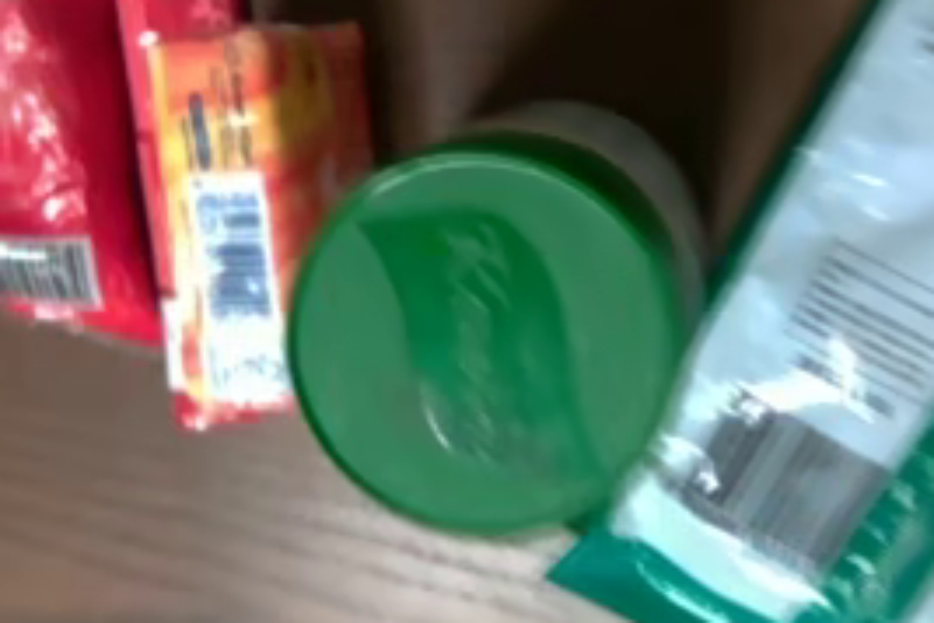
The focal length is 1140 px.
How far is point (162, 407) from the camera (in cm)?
29.4
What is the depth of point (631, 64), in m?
0.246
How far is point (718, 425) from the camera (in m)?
0.251
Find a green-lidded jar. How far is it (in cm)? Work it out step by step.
Pixel: (498, 288)
Edges: (317, 244), (675, 376)
Span in the image = sqrt((675 - 317)**2 + (376 - 244)**2) = 382 px
Actual span ~ 6.0 cm
Distance = focal length * actual span / span in the image = 1140 * 6.0 / 382 = 17.9 cm
